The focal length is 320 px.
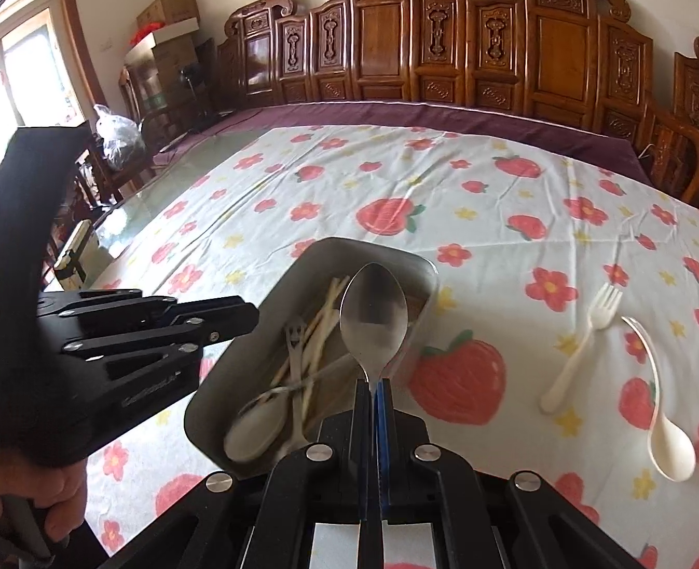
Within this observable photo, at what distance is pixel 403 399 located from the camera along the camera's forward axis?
0.750 feet

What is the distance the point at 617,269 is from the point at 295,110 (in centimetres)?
134.9

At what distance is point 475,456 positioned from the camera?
0.19 metres

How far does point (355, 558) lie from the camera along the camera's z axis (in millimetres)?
153

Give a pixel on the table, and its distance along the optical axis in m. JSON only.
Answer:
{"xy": [321, 183], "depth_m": 0.475}

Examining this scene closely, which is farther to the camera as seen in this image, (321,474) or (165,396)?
(165,396)

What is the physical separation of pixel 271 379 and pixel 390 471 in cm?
20.4

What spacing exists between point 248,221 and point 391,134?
0.33 metres

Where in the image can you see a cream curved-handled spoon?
(658, 418)

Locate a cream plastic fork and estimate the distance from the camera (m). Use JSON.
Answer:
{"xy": [599, 314], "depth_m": 0.237}

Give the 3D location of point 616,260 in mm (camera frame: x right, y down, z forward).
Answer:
(310, -37, 278)

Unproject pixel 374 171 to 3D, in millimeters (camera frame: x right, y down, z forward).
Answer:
(37, -175, 474)

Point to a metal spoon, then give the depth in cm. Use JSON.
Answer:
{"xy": [373, 318], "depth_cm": 13.8}

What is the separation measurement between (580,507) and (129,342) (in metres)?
0.28

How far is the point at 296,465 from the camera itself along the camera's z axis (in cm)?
7.3

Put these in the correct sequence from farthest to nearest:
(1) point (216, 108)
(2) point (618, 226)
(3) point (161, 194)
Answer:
(1) point (216, 108) → (3) point (161, 194) → (2) point (618, 226)

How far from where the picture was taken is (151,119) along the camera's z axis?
128.2cm

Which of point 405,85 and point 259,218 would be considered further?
point 405,85

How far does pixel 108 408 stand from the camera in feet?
0.24

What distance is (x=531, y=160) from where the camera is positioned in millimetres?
449

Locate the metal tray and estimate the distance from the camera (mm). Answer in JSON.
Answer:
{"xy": [207, 402], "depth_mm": 209}

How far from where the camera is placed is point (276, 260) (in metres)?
0.37
